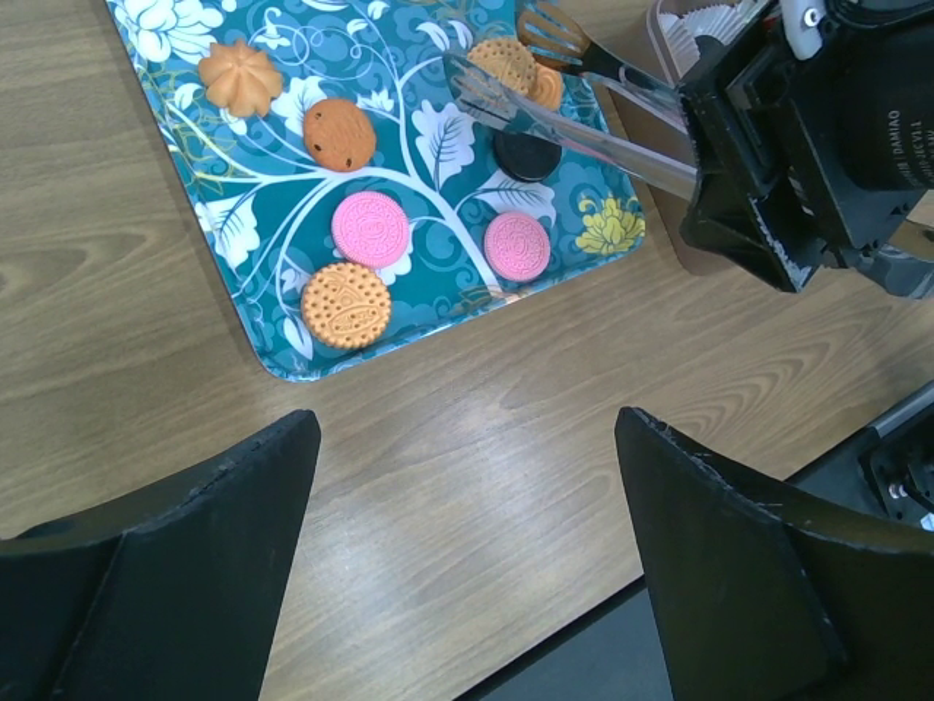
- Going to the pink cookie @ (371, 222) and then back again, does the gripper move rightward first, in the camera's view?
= no
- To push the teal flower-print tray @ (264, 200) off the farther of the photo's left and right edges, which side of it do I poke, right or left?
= left
